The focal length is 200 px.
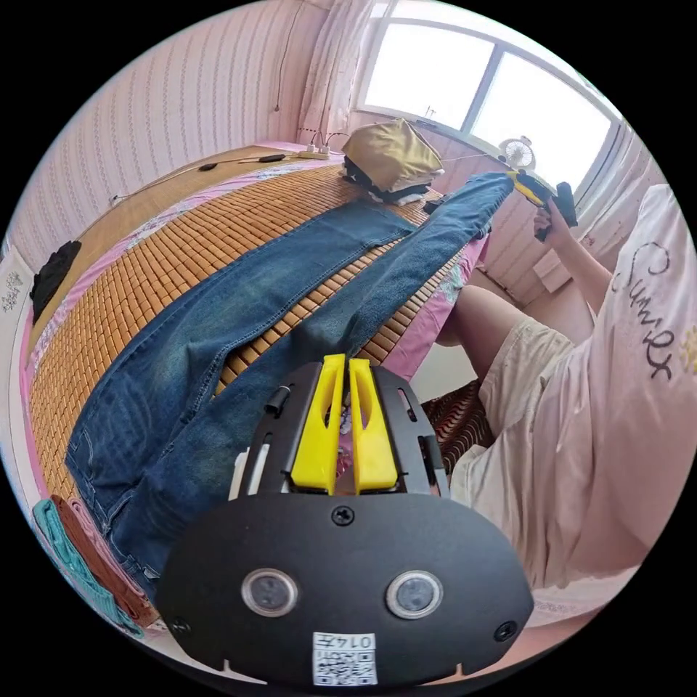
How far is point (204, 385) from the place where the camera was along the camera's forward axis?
1.114ft

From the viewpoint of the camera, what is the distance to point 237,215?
2.109 ft

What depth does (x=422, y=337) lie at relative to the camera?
1.736 feet

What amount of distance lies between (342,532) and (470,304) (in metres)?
0.743

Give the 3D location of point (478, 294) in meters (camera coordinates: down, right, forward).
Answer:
(-0.218, 0.447, 0.622)

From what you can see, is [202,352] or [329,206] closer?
[202,352]

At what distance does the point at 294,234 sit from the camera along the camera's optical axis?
621mm

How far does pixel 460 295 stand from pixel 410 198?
0.696m

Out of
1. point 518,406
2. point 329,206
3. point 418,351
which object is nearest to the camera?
point 518,406

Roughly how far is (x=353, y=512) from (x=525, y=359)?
21.45 inches

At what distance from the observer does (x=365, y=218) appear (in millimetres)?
748

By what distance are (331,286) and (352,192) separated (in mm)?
776

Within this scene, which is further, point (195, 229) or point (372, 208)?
point (372, 208)

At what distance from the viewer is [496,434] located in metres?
0.416

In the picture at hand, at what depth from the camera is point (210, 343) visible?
1.252 feet

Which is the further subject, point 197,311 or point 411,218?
point 411,218

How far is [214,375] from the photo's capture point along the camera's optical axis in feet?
1.158

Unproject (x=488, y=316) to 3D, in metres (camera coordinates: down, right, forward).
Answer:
(-0.120, 0.419, 0.538)

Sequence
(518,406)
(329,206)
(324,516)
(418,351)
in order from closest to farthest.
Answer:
(324,516) → (518,406) → (418,351) → (329,206)

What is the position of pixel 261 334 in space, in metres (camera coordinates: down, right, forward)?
(-0.050, -0.207, 0.436)

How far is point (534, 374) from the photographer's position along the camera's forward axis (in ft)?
1.160

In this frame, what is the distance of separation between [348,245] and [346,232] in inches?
3.22

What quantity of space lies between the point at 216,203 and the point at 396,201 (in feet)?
2.947
